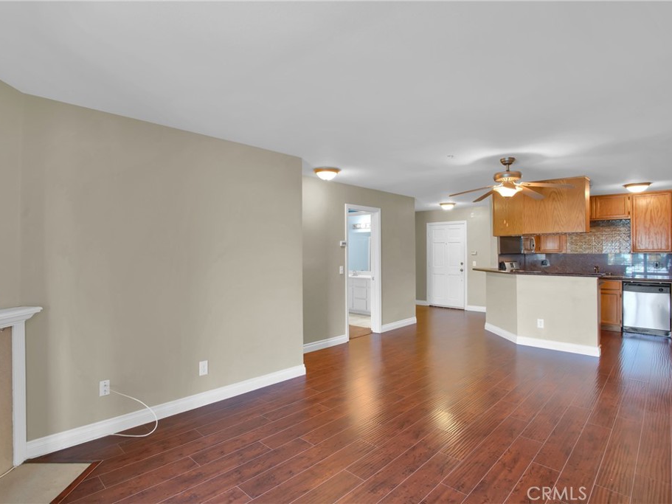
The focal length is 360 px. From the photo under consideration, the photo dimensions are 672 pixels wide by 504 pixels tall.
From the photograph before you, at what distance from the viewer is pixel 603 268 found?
6.95m

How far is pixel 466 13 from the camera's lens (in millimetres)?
1660

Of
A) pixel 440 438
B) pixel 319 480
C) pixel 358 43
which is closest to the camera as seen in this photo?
pixel 358 43

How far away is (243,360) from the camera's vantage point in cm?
357

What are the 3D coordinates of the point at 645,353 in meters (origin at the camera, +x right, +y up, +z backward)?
(4.19, -1.37, -5.09)

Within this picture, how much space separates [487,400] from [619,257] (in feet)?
17.2

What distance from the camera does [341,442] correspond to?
268 cm

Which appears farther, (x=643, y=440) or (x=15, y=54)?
(x=643, y=440)

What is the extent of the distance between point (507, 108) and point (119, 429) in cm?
383

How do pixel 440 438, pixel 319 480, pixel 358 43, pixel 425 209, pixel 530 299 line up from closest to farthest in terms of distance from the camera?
pixel 358 43, pixel 319 480, pixel 440 438, pixel 530 299, pixel 425 209

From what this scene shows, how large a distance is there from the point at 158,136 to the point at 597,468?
4.01m

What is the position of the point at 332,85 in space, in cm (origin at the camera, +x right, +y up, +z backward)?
(-3, 107, -234)

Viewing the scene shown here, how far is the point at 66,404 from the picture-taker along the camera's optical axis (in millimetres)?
2533

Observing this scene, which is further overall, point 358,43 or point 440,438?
point 440,438

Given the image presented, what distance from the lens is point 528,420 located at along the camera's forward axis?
9.99 ft

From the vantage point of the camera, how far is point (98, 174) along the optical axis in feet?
8.81

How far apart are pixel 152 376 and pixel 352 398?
1800 mm

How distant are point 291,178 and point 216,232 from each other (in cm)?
111

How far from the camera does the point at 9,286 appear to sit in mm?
2313

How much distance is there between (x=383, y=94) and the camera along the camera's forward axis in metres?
2.49

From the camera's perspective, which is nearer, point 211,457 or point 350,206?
point 211,457

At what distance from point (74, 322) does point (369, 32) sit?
8.95 feet

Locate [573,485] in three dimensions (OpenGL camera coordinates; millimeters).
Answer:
(1411, -1394, -2220)
